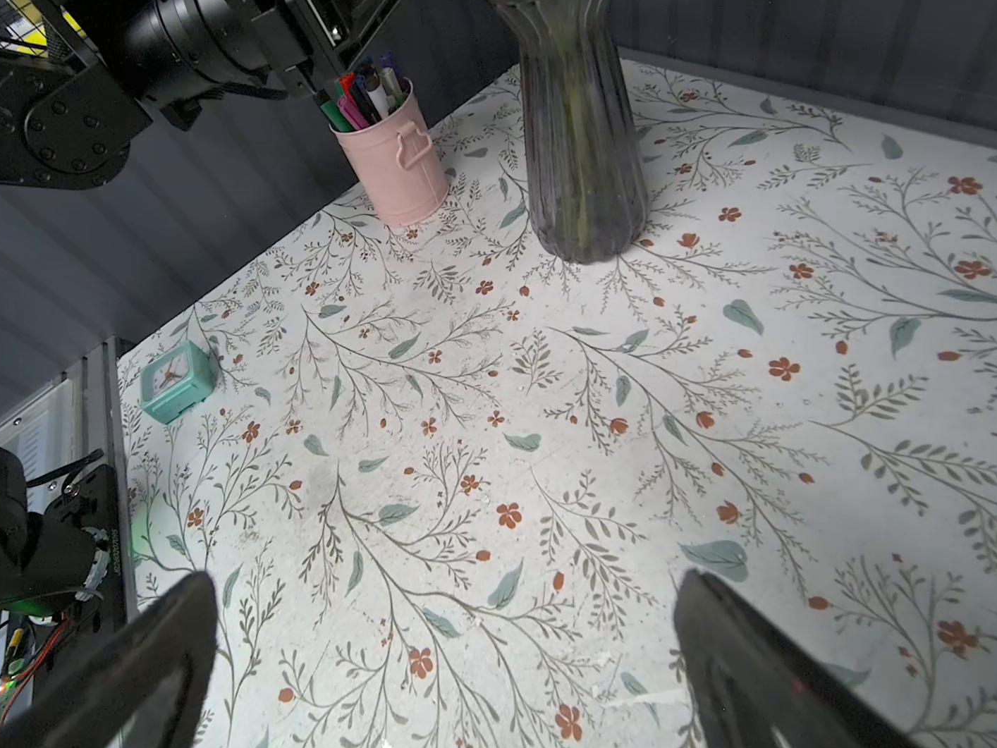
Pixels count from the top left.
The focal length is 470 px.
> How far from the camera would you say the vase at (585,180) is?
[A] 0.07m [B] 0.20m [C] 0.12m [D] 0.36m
D
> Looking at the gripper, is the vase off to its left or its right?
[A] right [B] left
A
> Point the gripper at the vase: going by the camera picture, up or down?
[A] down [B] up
B
